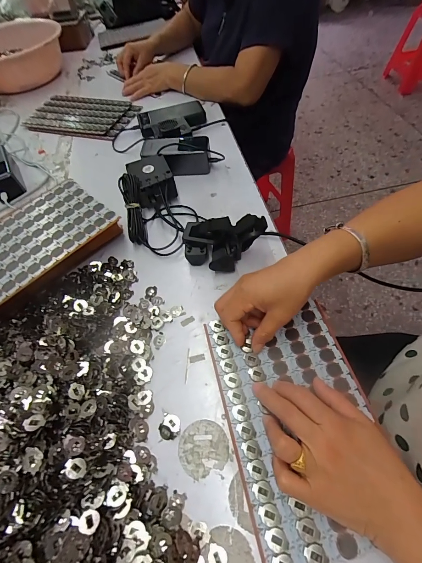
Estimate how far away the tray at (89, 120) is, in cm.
72.9
